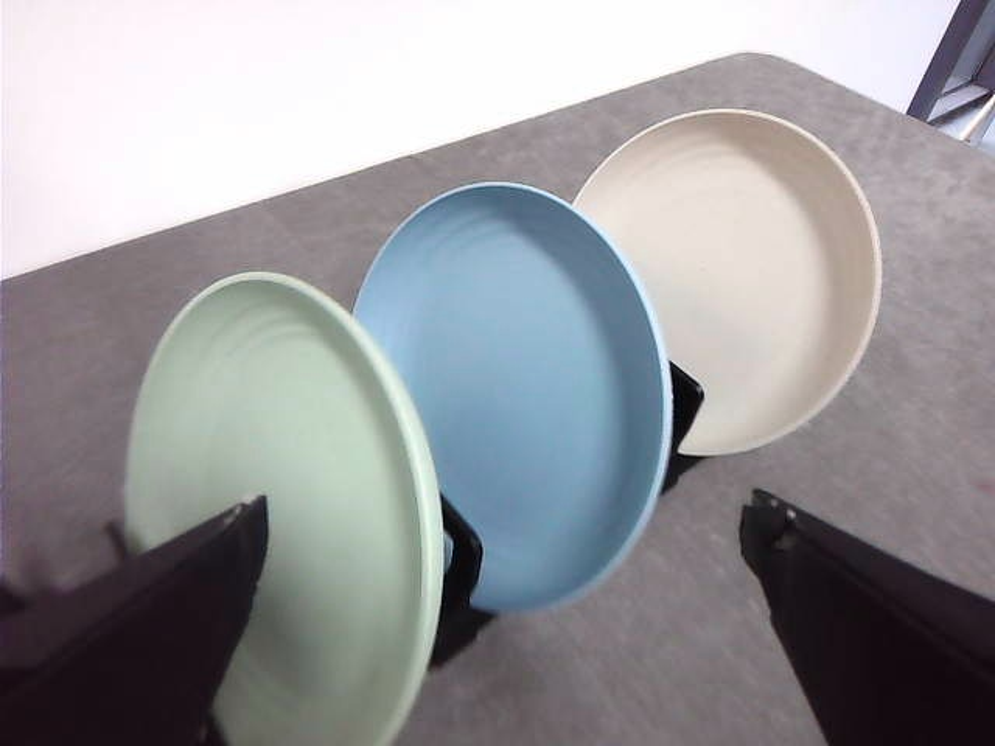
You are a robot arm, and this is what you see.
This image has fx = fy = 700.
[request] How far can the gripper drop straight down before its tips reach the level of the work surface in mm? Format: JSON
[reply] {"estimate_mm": 249}
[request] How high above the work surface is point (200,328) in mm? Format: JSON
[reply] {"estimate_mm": 146}
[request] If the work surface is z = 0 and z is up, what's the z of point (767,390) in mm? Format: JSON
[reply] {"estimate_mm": 73}
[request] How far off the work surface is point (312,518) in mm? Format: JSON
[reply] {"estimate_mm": 128}
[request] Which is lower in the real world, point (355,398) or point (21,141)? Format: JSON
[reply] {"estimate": "point (21,141)"}
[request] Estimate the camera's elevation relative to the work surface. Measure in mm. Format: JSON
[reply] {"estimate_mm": 363}
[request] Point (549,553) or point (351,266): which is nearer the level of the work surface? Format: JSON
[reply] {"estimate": "point (351,266)"}
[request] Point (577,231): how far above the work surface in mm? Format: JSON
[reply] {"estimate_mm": 184}
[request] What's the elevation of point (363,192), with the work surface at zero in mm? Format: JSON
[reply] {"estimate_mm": 0}
